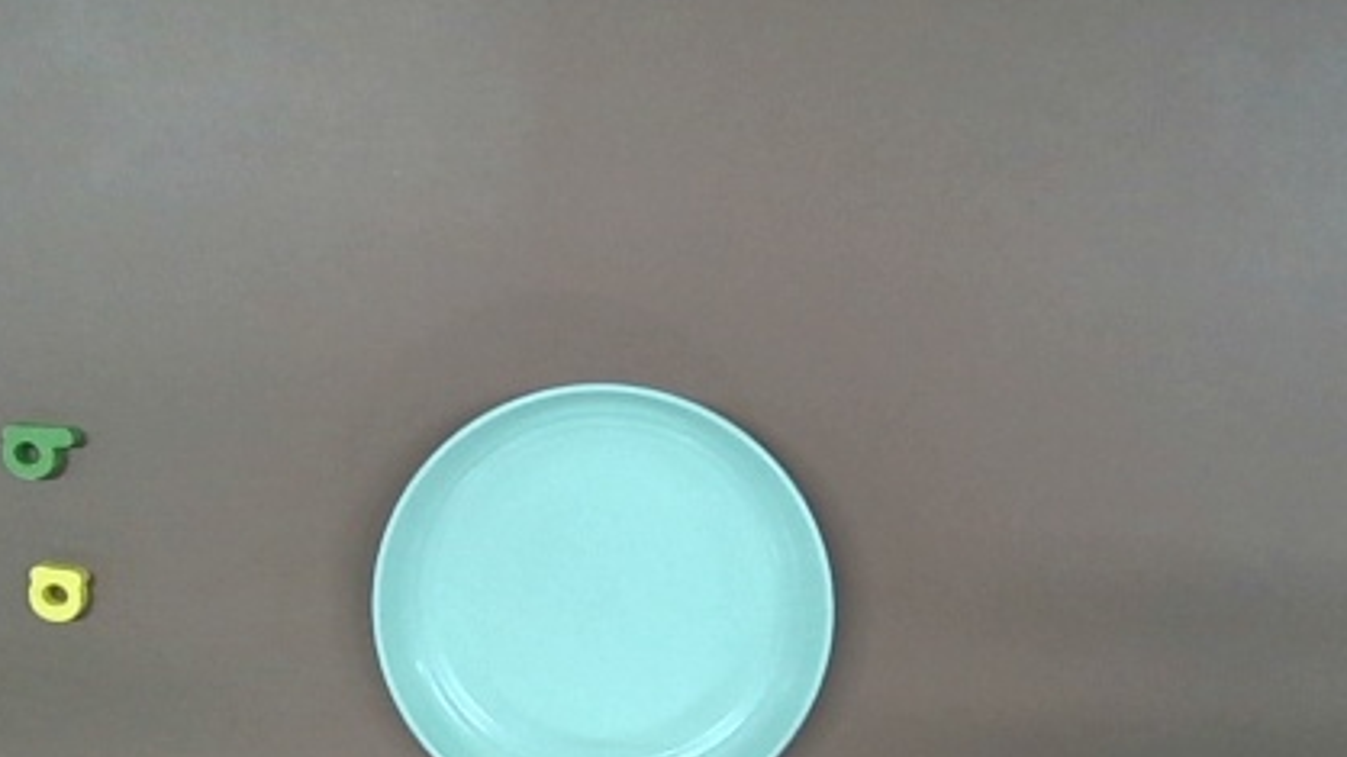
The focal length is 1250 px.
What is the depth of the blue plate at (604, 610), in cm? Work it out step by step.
Actual size ≈ 19.7 cm
Edge pixels: (375, 607), (833, 607)
Apparent size = 833 − 375 = 458 px
Distance = focal length × actual size ÷ apparent size = 1250 × 19.7 ÷ 458 = 53.8 cm
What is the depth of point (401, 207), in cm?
53.6
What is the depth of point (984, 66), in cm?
51.7
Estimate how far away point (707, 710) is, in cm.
56.1
